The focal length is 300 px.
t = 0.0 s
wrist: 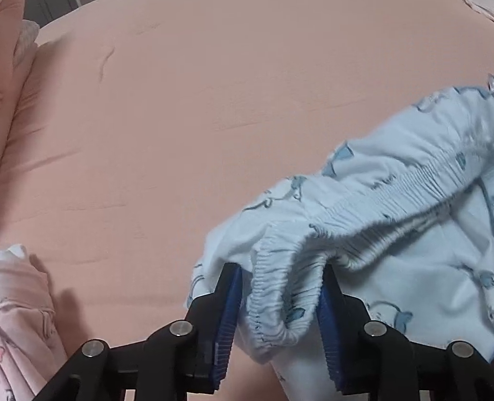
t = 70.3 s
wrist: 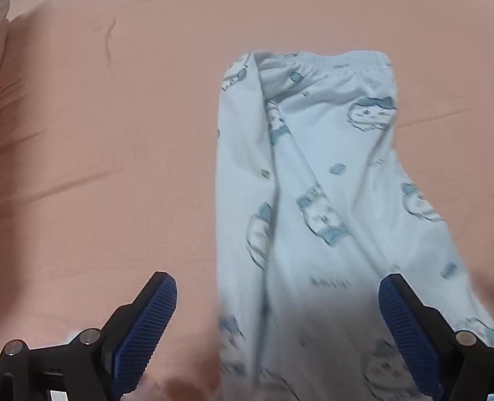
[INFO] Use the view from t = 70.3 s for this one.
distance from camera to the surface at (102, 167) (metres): 0.243
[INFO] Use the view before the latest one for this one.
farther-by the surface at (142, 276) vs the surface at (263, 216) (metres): 0.090
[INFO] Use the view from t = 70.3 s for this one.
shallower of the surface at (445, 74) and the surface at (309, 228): surface at (309, 228)
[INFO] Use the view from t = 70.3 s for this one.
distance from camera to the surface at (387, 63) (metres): 0.221
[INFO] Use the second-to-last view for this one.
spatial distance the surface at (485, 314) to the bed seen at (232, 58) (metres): 0.376
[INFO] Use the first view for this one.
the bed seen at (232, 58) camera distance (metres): 0.356
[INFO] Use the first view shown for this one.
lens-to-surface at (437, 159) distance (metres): 0.115
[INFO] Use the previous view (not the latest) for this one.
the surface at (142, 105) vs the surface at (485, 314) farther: surface at (142, 105)
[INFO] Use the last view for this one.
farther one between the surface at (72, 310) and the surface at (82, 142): surface at (82, 142)
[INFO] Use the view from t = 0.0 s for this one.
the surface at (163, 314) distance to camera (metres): 0.186
